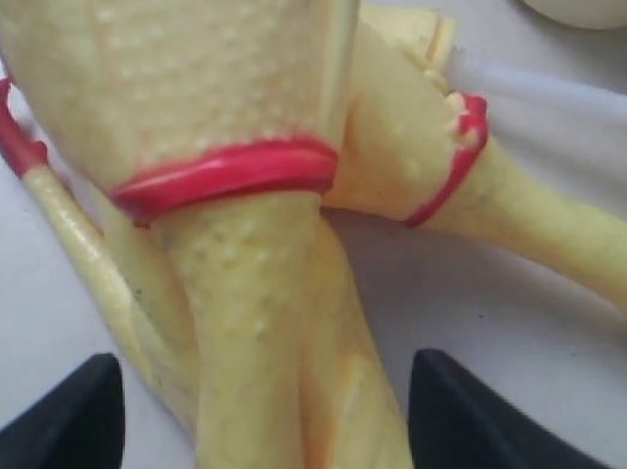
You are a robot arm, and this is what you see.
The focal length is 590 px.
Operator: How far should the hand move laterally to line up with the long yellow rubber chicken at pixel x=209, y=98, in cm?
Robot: left by 1.0
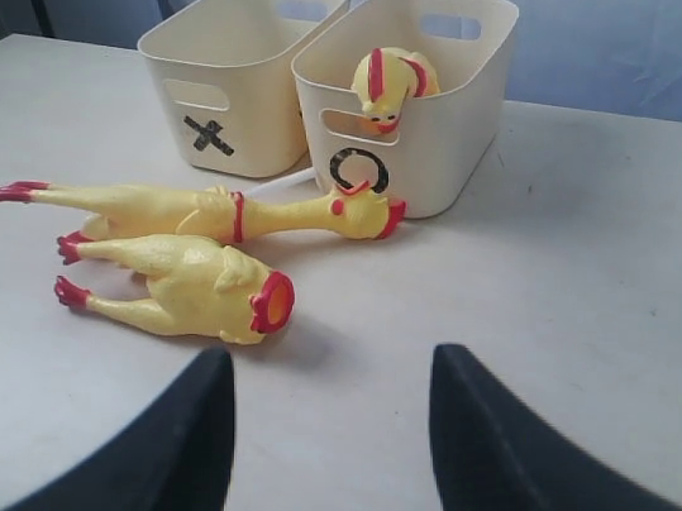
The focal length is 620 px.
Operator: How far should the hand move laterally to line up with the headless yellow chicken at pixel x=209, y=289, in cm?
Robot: left by 9.1
